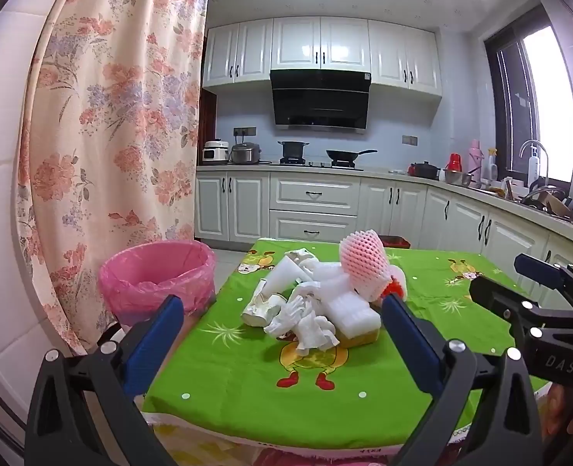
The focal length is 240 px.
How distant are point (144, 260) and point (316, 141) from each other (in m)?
2.162

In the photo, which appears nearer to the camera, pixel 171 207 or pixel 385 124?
pixel 171 207

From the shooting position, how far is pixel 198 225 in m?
2.225

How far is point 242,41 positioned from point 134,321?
2539 mm

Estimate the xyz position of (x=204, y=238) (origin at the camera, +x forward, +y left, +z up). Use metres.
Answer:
(2.260, 0.805, -0.057)

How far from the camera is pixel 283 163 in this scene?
2.061 m

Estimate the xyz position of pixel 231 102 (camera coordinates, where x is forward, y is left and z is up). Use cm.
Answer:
(234.4, 61.0, 145.3)

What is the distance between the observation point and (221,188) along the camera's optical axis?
205.9cm

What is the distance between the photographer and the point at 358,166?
228.6 centimetres

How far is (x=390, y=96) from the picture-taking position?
6.377 ft

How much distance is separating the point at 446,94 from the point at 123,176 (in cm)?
245.1

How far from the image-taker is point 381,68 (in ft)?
5.494

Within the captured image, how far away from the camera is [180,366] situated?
276 millimetres

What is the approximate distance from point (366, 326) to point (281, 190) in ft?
5.715

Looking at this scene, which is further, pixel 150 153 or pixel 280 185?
pixel 280 185

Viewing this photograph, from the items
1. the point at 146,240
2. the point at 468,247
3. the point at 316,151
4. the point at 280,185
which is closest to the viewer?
the point at 146,240

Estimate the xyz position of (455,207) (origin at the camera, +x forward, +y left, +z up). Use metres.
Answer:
(1.247, -1.087, 0.158)

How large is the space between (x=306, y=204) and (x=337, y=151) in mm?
559

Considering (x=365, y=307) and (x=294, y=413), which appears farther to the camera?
(x=365, y=307)

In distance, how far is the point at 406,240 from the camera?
188.6 cm

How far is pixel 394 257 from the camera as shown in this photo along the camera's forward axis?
0.651 m

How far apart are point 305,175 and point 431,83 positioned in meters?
1.562

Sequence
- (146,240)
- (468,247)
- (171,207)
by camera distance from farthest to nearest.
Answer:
(468,247)
(171,207)
(146,240)
